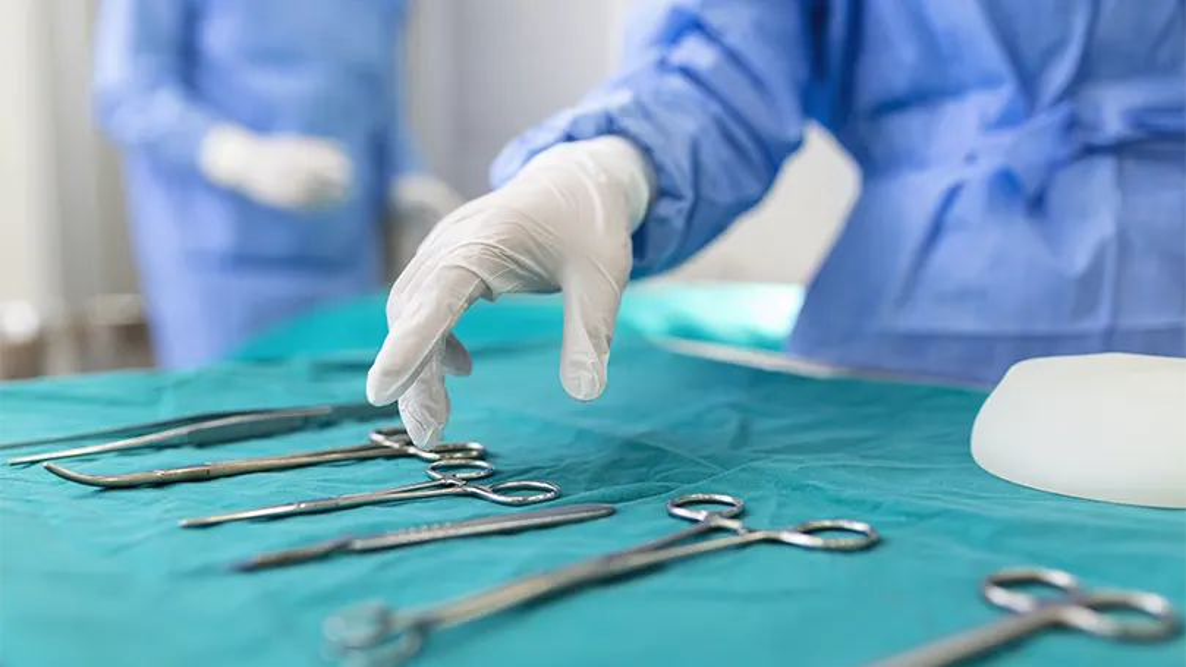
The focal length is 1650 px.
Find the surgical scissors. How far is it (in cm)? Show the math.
Position in the image: (283, 462)
Opposite edges: (50, 471), (477, 444)
Apparent size = √((477 − 50)² + (471 − 444)²) = 428 px
Actual size ≈ 19.0 cm
Distance = focal length × actual size ÷ apparent size = 1650 × 19.0 ÷ 428 = 73.2 cm
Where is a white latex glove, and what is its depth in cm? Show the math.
Position in the image: (507, 258)
Opposite edges: (373, 402), (645, 159)
Apparent size = √((645 − 373)² + (402 − 159)²) = 365 px
Actual size ≈ 16.6 cm
Distance = focal length × actual size ÷ apparent size = 1650 × 16.6 ÷ 365 = 75.0 cm
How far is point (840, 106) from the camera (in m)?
1.05
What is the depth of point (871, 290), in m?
0.99
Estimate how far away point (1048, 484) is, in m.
0.68
